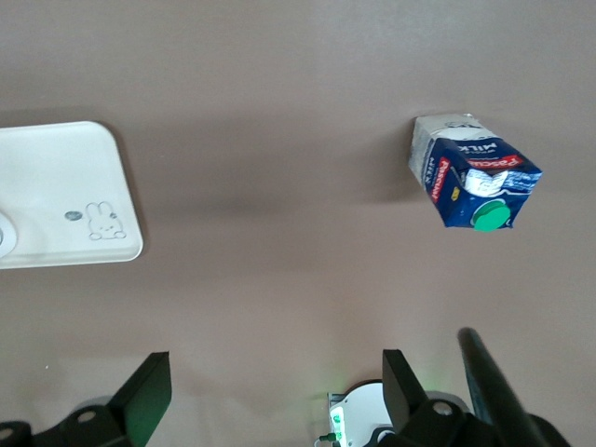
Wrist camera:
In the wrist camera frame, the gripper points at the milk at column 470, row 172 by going up.
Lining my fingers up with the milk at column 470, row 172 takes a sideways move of 161 millimeters to the right.
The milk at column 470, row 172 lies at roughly 313 millimeters from the camera.
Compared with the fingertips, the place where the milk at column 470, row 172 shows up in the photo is higher.
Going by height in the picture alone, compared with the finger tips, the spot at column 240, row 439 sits lower.
